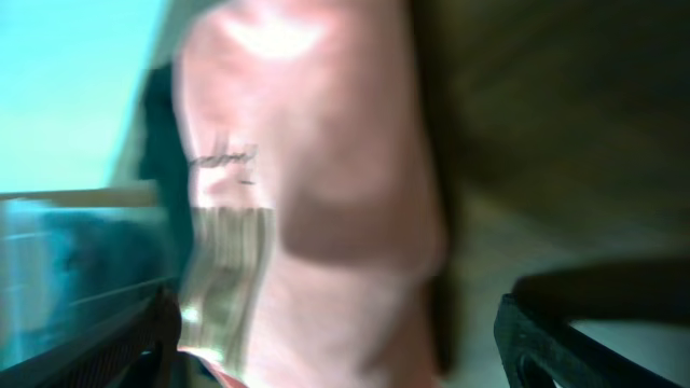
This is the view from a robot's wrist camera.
Prompt: How should the TCP move vertically in its camera image, up or down, to point straight at the pink garment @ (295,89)?
Response: Up

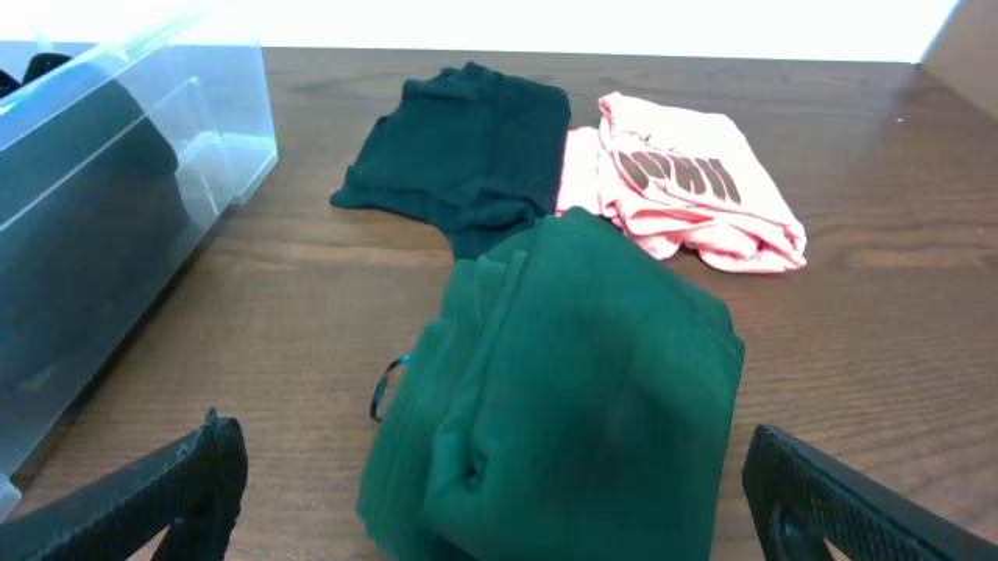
Prompt: How should the TCP move vertically in its camera image, up or down, to point straight at the container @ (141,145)?
Response: Up

